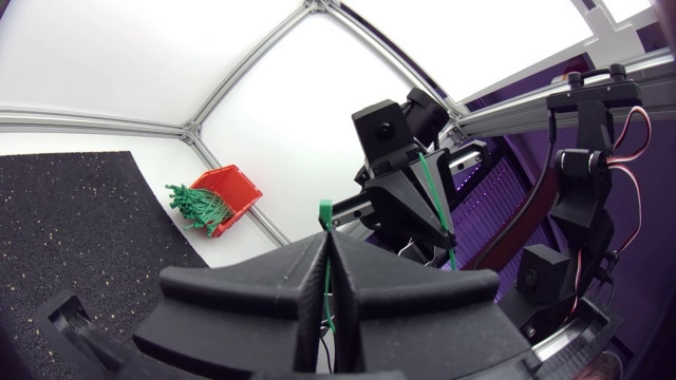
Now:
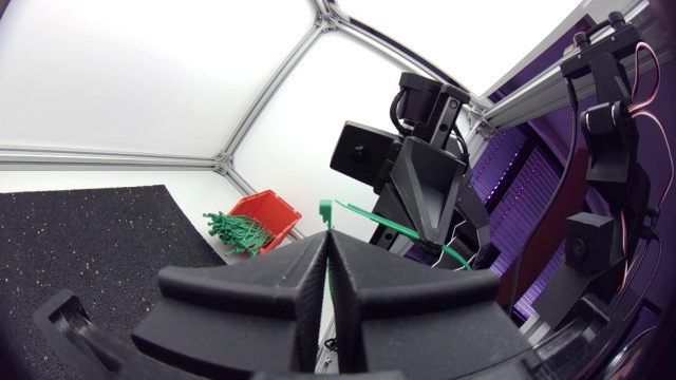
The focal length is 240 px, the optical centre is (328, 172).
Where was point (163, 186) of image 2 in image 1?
[128, 152]
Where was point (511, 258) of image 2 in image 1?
[465, 259]
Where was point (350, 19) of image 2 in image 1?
[341, 4]
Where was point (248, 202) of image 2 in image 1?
[211, 175]
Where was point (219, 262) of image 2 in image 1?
[178, 236]
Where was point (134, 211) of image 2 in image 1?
[98, 178]
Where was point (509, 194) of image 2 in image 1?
[471, 197]
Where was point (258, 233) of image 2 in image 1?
[218, 209]
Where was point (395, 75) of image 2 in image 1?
[376, 67]
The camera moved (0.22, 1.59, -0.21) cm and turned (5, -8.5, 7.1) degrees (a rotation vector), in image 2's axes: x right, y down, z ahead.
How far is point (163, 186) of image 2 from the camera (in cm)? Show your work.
In image 1: (128, 152)
Lens distortion: too large to triangulate
Depth by eye ≈ 56.0 cm
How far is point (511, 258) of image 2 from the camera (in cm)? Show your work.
In image 1: (465, 259)
Lens distortion: too large to triangulate
Depth by eye ≈ 202.8 cm
